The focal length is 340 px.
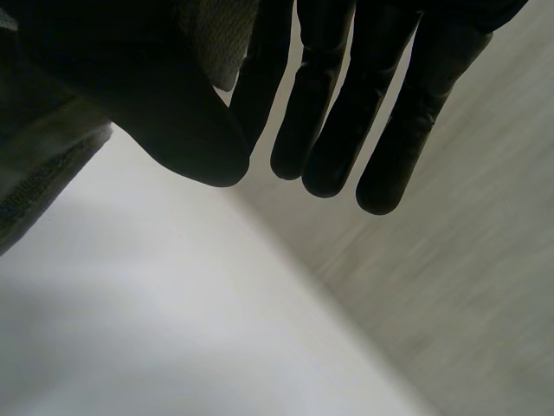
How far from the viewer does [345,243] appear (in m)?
0.66

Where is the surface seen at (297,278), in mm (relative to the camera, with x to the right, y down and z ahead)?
(45, 141, 659)

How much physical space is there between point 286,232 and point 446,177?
0.33 meters

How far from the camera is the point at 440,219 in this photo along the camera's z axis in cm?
57.8

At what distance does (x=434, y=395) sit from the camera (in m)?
0.55

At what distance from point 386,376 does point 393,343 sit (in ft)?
0.19

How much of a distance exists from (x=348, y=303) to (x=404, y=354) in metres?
0.13

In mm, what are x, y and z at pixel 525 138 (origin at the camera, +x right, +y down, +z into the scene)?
(393, -104, 526)

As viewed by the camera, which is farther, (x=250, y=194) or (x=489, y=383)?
(x=250, y=194)

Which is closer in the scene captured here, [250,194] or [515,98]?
[515,98]

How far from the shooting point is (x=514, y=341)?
0.50 metres

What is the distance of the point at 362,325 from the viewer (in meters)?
0.63

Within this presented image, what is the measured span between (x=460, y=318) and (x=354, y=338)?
0.17 metres

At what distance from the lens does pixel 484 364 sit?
0.52 metres

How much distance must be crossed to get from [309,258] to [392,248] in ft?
0.55

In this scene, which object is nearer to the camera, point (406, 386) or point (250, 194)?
point (406, 386)

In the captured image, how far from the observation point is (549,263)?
492mm

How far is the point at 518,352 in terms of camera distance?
0.50 meters

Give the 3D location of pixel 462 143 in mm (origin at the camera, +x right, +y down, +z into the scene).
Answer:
(320, -105, 574)

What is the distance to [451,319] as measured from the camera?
0.55 meters

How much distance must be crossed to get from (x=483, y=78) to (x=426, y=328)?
1.416ft
